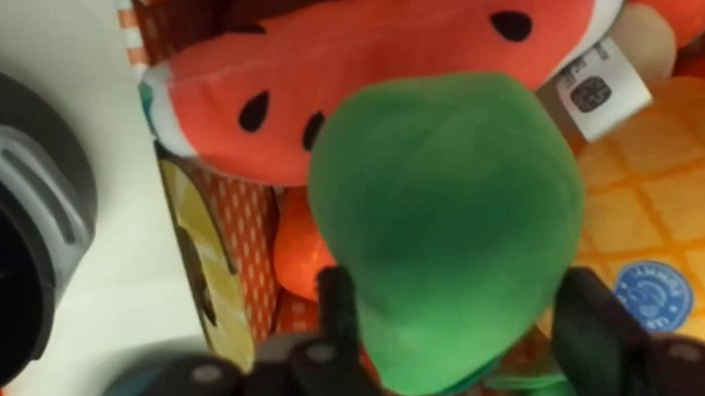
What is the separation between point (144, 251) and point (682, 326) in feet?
0.735

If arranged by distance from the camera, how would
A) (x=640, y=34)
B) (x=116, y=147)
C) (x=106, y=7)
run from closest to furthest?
(x=640, y=34) < (x=106, y=7) < (x=116, y=147)

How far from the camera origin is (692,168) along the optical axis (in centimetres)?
24.2

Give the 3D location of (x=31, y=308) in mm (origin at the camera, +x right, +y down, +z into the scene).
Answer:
(-129, 44, 295)

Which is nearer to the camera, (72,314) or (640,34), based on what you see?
(640,34)

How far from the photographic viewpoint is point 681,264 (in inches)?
9.34

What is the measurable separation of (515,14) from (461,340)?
88mm

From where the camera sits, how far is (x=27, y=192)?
0.772 feet

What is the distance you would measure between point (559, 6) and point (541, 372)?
127mm

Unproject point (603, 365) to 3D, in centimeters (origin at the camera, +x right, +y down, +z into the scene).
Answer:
(4.7, 3.1, 14.3)

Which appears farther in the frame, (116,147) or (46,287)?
(116,147)

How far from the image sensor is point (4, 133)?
23.0cm

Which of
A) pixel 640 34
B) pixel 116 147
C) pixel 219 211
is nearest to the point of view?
pixel 219 211

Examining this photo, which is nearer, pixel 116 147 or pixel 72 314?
pixel 116 147

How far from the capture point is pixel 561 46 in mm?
202

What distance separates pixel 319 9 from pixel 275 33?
14mm

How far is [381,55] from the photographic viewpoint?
199 millimetres

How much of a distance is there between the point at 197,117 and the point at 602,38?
0.116 metres

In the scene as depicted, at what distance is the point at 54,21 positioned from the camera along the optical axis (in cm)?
29.2

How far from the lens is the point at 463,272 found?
153 mm

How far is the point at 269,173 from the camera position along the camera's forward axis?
0.212 meters

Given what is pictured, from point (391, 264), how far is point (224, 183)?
98 mm

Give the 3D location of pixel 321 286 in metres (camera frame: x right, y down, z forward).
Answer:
(-0.007, 0.019, 0.157)
